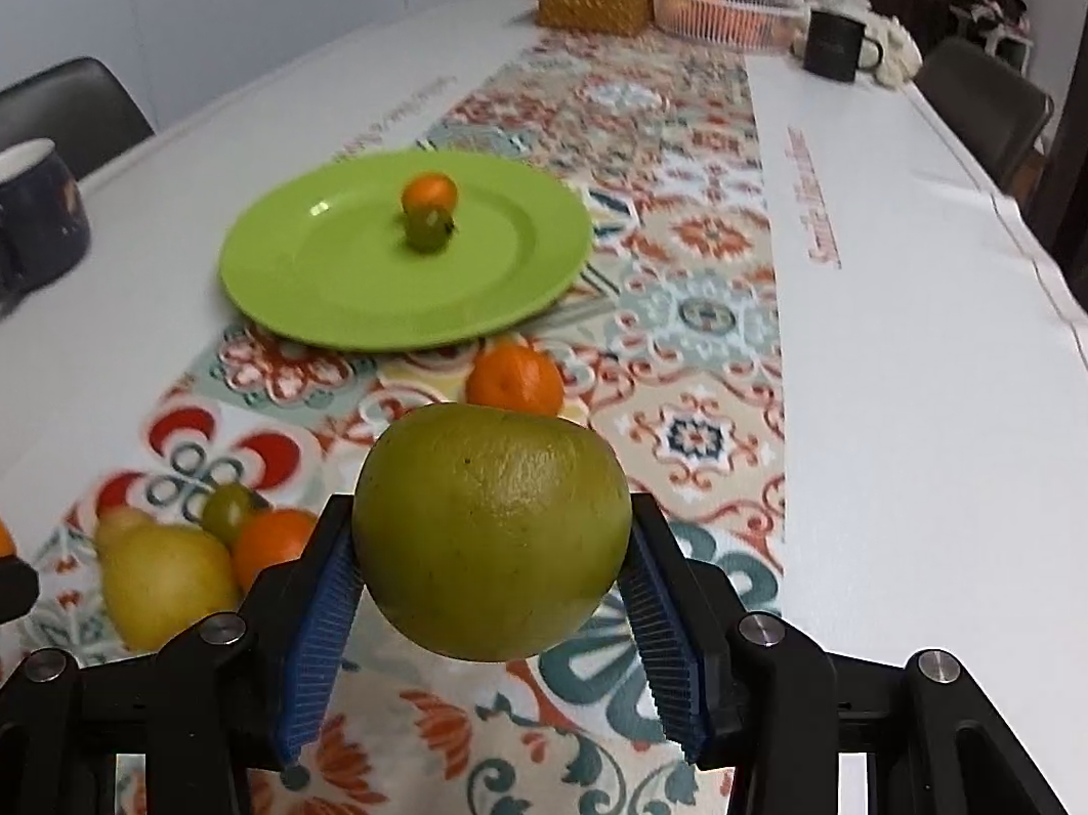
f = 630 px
Would it be a mistake to say the green fruit at pixel (490, 522) is farther from the camera than the dark blue mug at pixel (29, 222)? Yes
For the sentence 'the green fruit at pixel (490, 522) is ___ than the dark blue mug', which word would give a wrong statement, smaller or bigger? Bigger
To crop this photo so the green fruit at pixel (490, 522) stays in but the dark blue mug is cut off, which side should I trim from, right or left? Left
Suppose someone exchanges the positions of the dark blue mug and the green fruit at pixel (490, 522); where would the dark blue mug sit relative to the green fruit at pixel (490, 522) in the photo, left or right? Right
If the dark blue mug and the green fruit at pixel (490, 522) were each laid flat in a case, which would need the shorter case, the green fruit at pixel (490, 522) or the dark blue mug? The green fruit
If the camera faces along -z, as in OpenGL, which would have the larger z coordinate, the green fruit at pixel (490, 522) or the dark blue mug? The green fruit
